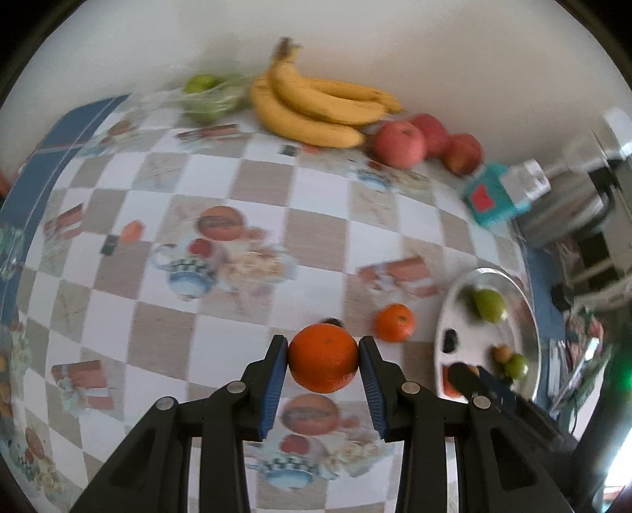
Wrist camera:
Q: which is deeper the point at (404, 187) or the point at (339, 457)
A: The point at (404, 187)
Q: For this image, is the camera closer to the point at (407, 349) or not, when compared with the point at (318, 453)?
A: No
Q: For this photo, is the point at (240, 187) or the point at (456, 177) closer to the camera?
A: The point at (240, 187)
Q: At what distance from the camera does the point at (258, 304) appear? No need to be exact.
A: 0.21 m
